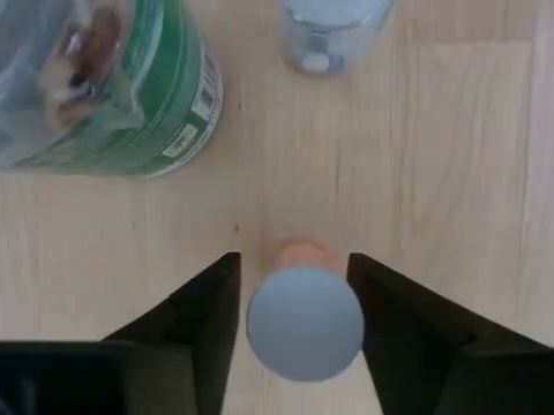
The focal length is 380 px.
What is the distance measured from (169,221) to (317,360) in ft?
0.28

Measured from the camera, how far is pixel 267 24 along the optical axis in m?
0.14

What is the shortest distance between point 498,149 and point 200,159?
4.35 inches

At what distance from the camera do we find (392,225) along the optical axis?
0.469 feet

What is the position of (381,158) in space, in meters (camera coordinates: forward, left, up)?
(0.142, -0.039, 0.018)

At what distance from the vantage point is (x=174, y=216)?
0.14 m

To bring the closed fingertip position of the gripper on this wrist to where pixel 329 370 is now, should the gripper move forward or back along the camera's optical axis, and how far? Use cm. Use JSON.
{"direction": "back", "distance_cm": 2.8}

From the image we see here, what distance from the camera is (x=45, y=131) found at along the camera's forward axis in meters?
0.06

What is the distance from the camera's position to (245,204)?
0.14 m

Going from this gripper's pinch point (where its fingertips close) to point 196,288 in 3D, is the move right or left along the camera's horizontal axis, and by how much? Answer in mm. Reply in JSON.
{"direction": "left", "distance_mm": 22}

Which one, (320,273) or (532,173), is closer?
(320,273)

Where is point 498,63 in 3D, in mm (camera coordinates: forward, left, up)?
(139, -80, 52)

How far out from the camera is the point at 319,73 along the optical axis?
0.14m

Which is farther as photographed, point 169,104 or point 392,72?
point 392,72

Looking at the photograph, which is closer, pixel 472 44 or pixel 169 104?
pixel 169 104

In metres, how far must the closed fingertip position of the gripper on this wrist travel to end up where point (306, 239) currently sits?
0.04

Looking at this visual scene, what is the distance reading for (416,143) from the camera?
5.55 inches

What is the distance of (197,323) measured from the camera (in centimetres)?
6.6

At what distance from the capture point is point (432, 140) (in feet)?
0.46

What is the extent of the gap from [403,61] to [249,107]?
5.9cm

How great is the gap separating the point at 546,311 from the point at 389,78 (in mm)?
105

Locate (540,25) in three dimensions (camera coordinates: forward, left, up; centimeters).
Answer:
(13.8, -9.4, 6.5)

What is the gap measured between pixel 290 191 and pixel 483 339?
0.298ft

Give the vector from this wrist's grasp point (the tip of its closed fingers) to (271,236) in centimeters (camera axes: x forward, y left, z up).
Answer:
(3.4, 0.7, 0.9)
